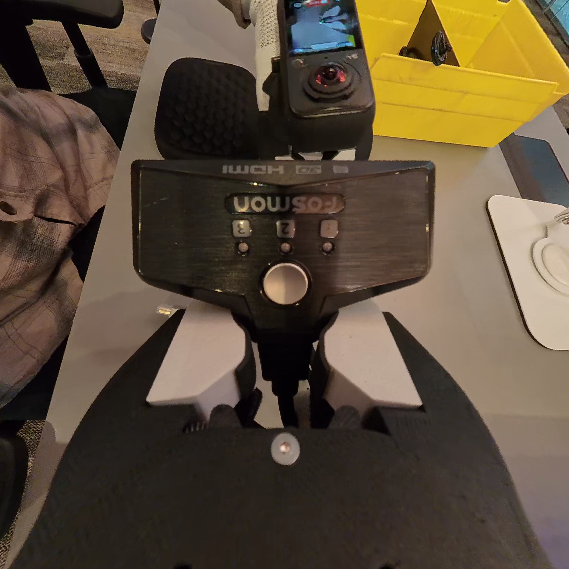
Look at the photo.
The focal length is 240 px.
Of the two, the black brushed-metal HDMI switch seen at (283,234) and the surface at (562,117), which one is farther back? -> The surface at (562,117)
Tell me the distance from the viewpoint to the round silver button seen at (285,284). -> ~8 cm
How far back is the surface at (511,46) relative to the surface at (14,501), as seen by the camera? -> ~22 cm
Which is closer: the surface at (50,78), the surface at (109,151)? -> The surface at (109,151)
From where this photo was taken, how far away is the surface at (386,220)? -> ~8 cm
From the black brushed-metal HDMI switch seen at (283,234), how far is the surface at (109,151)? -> ~37 cm
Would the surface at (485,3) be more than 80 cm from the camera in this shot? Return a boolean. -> False
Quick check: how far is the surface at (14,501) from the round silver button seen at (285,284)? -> ~24 cm
